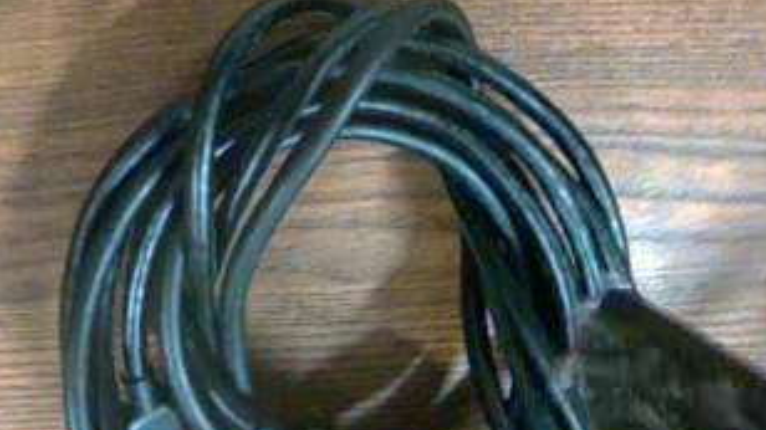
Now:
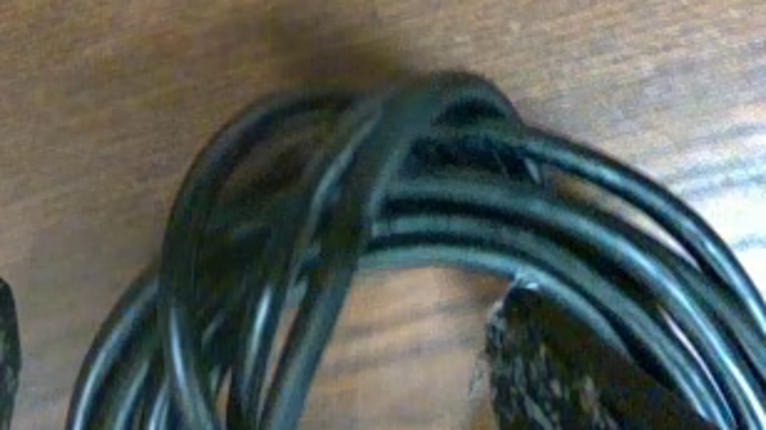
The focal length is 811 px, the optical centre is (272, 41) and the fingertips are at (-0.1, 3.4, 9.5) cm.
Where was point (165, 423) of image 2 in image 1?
[164, 221]
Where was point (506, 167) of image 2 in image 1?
[464, 77]
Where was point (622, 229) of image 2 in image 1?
[537, 142]
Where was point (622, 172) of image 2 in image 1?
[544, 104]
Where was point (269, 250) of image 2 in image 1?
[277, 103]
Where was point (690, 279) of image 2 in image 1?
[575, 188]
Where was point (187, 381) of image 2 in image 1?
[198, 183]
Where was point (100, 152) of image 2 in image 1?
[140, 13]
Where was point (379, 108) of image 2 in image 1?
[381, 14]
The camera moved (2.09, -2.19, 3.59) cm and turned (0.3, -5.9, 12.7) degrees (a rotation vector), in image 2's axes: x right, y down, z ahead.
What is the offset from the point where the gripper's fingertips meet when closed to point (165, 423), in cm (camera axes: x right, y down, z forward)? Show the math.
In image 1: (164, 221)
Lens distortion: small
Corrected for the turn = (164, 221) rotated by (-0.3, 5.9, -12.7) degrees = (290, 234)
Parallax in y = 234 - 423 = -189 px
Pixels from centre = 234 - 41 = 193 px
Depth = (focal length * move down - pixels from centre * move ahead) / parallax = (811 * (-2.19) - 193 * 3.59) / (-189) = (-1776.09 - 692.87) / (-189) = -2468.96 / (-189) = 13.1 cm
Right of the camera = (x - centre x) * depth / focal length = (165 - 272) * 13.1 / 811 = -1.7 cm
Down from the camera = (y - centre y) * depth / focal length = (423 - 41) * 13.1 / 811 = 6.2 cm
From the fingertips = (right, down, depth) - fingertips = (-1.7, 6.2, 13.1) - (-0.1, 3.4, 9.5) = (-1.6, 2.8, 3.6) cm
Between the fingers? no
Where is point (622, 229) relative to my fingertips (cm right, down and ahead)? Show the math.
In image 1: (537, 142)
Lens distortion: small
Corrected for the turn = (537, 142) rotated by (-0.3, 5.9, -12.7) degrees = (650, 78)
Parallax in y = 78 - 229 = -151 px
Pixels from centre = 78 - 41 = 37 px
Depth = (focal length * move down - pixels from centre * move ahead) / parallax = (811 * (-2.19) - 37 * 3.59) / (-151) = (-1776.09 - 132.83) / (-151) = -1908.92 / (-151) = 12.6 cm
Right of the camera = (x - centre x) * depth / focal length = (622 - 272) * 12.6 / 811 = 5.4 cm
Down from the camera = (y - centre y) * depth / focal length = (229 - 41) * 12.6 / 811 = 2.9 cm
From the fingertips = (right, down, depth) - fingertips = (5.4, 2.9, 12.6) - (-0.1, 3.4, 9.5) = (5.5, -0.5, 3.1) cm
Between the fingers? no
